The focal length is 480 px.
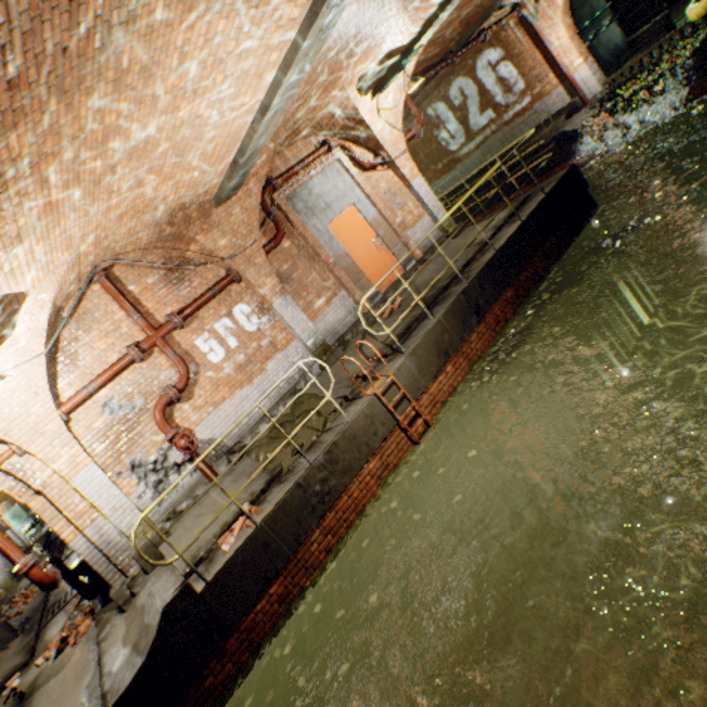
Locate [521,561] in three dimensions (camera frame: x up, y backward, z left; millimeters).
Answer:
(-3840, -9063, -3035)

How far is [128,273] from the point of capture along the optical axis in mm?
8757

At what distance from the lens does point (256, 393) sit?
9597 mm

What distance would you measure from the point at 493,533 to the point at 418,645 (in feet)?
7.91

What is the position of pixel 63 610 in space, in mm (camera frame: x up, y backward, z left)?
(-6609, -11415, 7463)

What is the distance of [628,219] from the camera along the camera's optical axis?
57.5ft

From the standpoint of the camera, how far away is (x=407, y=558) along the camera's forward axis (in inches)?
317

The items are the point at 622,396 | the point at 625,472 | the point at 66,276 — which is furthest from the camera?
the point at 622,396

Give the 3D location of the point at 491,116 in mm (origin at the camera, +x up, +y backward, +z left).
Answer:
(9614, -20208, -5500)

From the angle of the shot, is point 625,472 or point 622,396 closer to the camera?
point 625,472

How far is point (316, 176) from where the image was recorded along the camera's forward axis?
446 inches

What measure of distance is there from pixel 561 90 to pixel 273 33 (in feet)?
54.4

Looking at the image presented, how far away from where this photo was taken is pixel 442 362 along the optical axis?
9.19m

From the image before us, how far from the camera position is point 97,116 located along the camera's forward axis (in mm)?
4373

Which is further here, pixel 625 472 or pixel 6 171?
pixel 625 472

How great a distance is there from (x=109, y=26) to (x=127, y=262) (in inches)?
230

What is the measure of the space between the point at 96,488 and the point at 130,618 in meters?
2.14

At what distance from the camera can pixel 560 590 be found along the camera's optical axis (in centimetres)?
867

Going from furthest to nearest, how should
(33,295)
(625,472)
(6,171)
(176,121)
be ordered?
(625,472)
(33,295)
(176,121)
(6,171)

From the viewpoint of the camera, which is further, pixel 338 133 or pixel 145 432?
pixel 338 133

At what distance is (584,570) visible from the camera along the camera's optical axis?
8777 millimetres

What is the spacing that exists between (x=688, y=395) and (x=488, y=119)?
14207 mm

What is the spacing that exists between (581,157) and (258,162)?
41.7 ft
